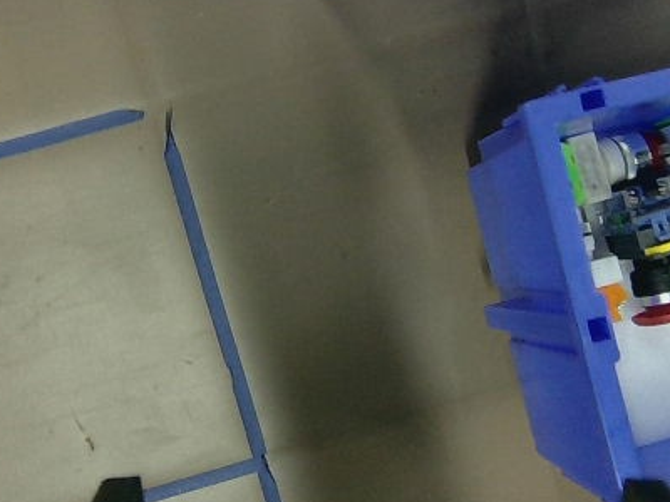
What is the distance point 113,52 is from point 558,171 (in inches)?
10.49

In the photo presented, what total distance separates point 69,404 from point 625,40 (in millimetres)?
411

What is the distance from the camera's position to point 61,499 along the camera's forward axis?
48.5cm

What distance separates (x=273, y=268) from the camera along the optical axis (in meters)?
0.480

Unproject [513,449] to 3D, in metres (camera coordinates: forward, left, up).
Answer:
(0.510, -0.116, -0.129)

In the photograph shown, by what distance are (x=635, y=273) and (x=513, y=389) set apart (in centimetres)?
11.0

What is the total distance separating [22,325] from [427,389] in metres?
0.257

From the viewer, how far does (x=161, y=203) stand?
46.7cm

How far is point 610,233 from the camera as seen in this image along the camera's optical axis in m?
0.431

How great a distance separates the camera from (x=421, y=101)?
1.560 ft

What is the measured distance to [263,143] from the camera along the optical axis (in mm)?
469

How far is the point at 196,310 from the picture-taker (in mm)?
478

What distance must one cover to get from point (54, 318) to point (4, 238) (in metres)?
0.057

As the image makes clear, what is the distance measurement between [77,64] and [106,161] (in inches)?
2.32

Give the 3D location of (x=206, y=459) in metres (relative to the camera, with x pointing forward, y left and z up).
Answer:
(0.490, 0.081, -0.132)

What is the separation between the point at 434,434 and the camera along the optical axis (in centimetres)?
50.4

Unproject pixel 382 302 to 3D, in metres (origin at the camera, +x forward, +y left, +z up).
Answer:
(0.489, -0.030, -0.032)

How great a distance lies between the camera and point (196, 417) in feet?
1.597
